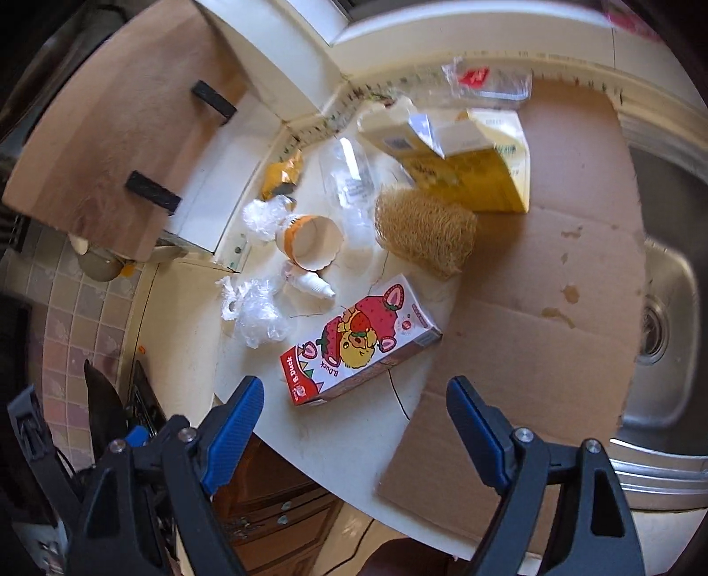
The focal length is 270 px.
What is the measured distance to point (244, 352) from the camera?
1.092ft

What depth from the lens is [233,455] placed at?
0.082 meters

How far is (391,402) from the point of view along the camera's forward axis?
0.217m

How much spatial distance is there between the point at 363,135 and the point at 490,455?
200 mm

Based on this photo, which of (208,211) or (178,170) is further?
(208,211)

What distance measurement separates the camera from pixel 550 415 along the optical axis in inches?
5.59

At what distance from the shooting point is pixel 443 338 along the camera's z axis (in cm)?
20.3

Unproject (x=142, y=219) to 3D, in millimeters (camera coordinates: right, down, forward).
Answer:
(-253, -100, 239)

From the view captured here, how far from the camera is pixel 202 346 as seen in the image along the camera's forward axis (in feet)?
1.308

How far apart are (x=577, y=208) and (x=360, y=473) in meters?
0.302

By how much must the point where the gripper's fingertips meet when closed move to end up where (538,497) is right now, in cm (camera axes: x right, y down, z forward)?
(4.9, 1.6, -8.3)

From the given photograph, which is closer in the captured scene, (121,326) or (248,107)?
(248,107)

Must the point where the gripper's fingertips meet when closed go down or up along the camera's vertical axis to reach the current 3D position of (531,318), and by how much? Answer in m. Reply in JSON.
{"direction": "up", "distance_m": 0.026}

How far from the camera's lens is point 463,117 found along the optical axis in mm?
196

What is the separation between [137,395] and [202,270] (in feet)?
1.390

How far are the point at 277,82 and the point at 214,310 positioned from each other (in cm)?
37.7

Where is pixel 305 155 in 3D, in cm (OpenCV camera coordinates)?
(-7.9, -24.2, 39.2)

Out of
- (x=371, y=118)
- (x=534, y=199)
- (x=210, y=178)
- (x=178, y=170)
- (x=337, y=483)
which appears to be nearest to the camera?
(x=371, y=118)

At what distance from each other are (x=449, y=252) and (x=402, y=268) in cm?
6.2

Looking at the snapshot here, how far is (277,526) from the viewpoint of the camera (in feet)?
1.838

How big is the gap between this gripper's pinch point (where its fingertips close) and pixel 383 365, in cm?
8.2

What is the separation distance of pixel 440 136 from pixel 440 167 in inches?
1.19

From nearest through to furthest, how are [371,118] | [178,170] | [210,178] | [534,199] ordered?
1. [371,118]
2. [534,199]
3. [178,170]
4. [210,178]

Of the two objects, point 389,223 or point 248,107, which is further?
point 248,107

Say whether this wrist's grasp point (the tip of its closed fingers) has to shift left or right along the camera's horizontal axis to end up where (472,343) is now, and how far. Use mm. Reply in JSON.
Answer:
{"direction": "right", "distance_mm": 88}

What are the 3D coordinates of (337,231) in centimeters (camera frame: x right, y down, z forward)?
(-1.7, -7.7, 28.1)

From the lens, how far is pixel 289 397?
10.80 inches
